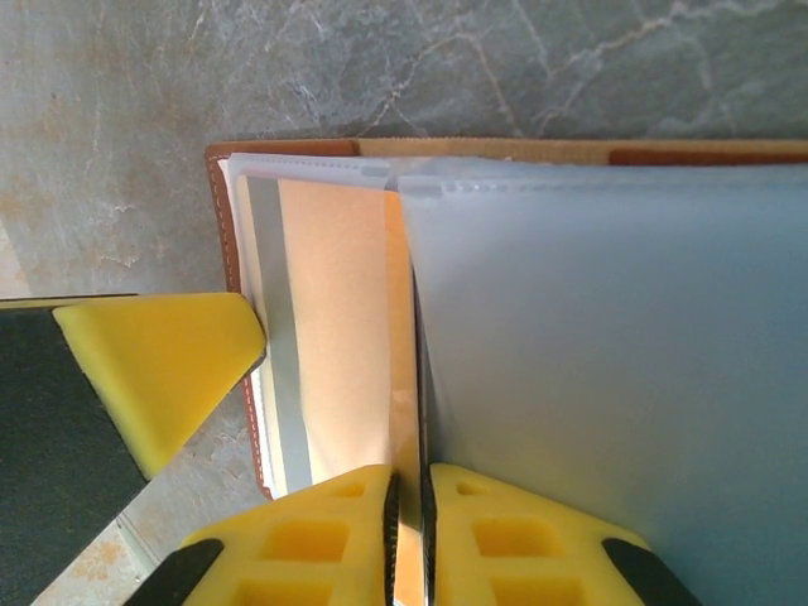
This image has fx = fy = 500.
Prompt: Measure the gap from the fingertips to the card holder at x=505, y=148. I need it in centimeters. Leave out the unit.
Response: 6.3

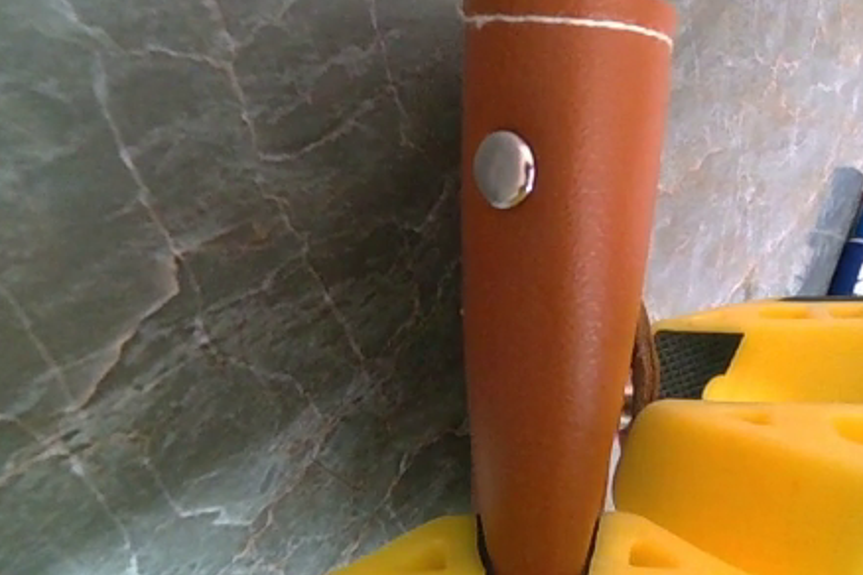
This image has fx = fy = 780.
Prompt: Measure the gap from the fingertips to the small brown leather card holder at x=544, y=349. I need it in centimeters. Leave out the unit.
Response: 3.8

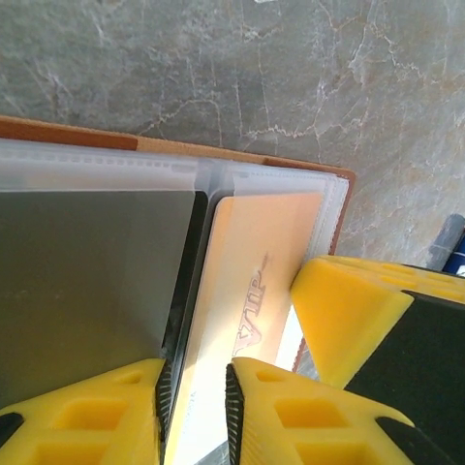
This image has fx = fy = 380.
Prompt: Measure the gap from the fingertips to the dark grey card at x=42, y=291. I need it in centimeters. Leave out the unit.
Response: 4.7

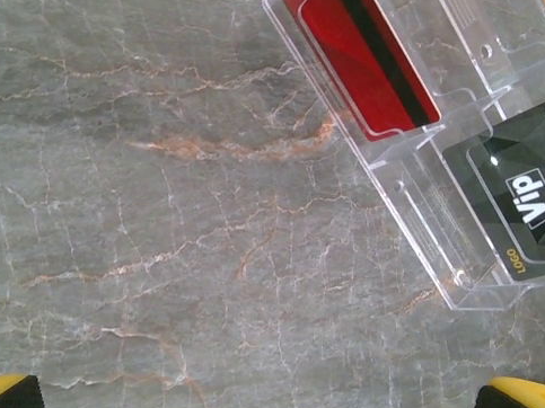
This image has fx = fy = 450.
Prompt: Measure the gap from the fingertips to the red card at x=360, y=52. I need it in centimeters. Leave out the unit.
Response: 16.2

